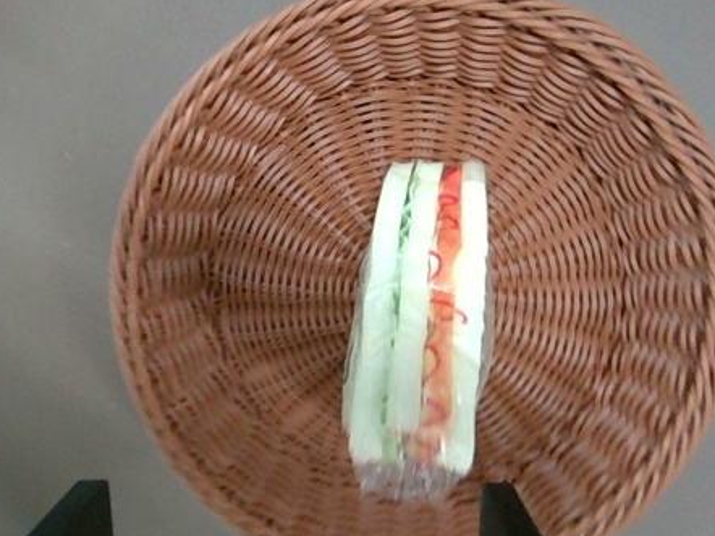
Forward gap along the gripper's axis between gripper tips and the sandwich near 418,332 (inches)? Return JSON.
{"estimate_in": 3.2}
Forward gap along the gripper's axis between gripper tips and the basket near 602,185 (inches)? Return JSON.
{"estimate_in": 6.6}
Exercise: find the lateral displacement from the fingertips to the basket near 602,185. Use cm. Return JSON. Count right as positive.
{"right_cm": 14.2}
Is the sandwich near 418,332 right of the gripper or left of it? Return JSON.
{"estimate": "right"}
